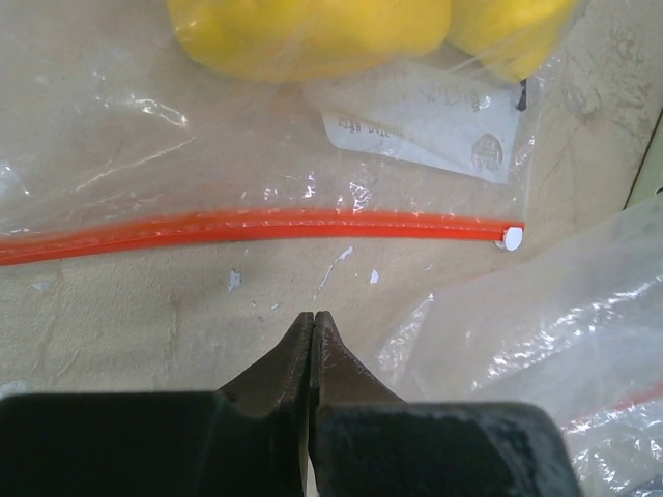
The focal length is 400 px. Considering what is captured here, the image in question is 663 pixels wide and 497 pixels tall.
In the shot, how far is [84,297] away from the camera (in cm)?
13.7

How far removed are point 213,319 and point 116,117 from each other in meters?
0.081

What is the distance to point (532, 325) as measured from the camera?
28.9 centimetres

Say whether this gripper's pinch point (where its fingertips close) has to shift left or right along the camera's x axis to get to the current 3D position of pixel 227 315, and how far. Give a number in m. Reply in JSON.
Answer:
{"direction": "left", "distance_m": 0.037}

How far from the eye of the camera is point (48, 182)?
12.5 cm

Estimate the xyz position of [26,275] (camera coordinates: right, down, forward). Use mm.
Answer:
(-99, 8, 127)

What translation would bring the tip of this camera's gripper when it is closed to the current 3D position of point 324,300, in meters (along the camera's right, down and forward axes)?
(0.003, -0.002, 0.041)

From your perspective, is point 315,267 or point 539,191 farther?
point 539,191

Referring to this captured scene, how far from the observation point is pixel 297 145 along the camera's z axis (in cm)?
16.6

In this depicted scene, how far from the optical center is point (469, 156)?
0.217m

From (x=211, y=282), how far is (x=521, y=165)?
19.2 centimetres

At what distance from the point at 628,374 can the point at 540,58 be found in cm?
28.2

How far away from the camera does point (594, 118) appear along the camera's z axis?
0.275 m

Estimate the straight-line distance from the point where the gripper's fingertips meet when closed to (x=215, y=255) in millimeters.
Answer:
47

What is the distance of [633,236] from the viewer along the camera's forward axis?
1.063 feet

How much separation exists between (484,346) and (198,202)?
0.678ft

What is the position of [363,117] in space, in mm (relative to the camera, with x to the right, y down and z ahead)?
(12, -59, 177)

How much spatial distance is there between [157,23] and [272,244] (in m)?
0.088

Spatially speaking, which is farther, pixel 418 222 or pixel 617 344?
pixel 617 344

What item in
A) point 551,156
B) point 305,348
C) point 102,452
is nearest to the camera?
point 102,452

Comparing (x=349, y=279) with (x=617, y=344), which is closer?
(x=349, y=279)

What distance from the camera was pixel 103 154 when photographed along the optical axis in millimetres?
131

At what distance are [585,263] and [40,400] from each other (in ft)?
1.139

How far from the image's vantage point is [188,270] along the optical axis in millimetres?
154

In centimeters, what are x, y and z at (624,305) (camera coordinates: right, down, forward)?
(23.6, 4.4, 32.8)

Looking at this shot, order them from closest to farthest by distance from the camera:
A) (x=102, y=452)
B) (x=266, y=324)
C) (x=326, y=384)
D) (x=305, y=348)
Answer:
(x=102, y=452) → (x=326, y=384) → (x=305, y=348) → (x=266, y=324)

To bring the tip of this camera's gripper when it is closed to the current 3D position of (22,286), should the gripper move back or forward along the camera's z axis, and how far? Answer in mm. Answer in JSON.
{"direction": "back", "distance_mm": 21}
